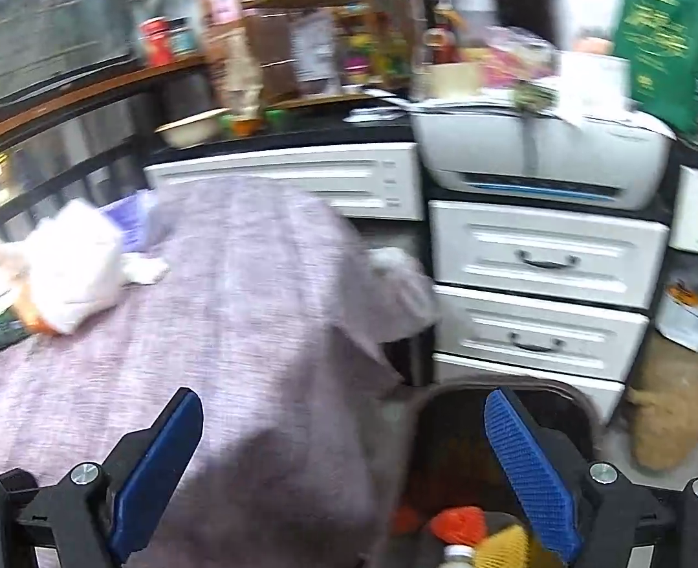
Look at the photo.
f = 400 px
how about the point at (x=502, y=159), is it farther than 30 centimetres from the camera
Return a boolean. True
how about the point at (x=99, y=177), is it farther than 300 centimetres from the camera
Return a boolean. False
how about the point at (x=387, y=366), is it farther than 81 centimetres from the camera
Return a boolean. False
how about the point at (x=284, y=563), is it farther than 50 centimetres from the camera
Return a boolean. False
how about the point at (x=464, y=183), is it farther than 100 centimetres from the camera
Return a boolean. False
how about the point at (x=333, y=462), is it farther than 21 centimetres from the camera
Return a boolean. True
